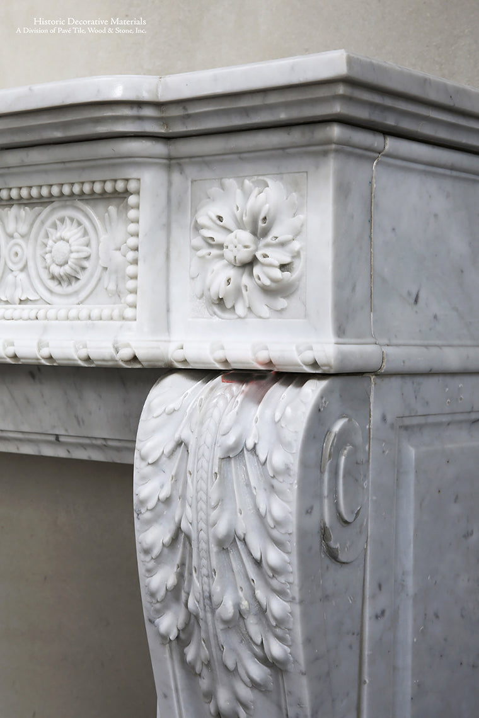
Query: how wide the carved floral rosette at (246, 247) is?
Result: approx. 111 millimeters
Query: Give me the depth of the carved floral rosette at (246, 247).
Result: approx. 1073 millimeters
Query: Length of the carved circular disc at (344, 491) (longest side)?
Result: approx. 114 millimeters
